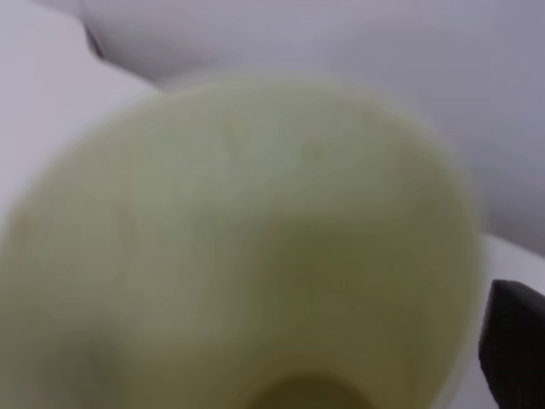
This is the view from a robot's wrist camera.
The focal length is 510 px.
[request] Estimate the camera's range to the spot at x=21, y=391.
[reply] Around 0.092 m.
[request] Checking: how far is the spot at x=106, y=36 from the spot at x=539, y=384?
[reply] Around 0.414 m.
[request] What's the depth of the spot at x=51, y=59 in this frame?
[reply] Around 0.387 m.
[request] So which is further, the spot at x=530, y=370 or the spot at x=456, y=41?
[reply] The spot at x=456, y=41.
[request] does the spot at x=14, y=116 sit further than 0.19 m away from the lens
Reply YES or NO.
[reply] YES.
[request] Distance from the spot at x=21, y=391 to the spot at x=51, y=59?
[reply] Around 0.349 m.
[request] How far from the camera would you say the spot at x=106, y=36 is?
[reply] Around 0.427 m.
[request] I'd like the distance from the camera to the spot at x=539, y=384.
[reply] Around 0.103 m.
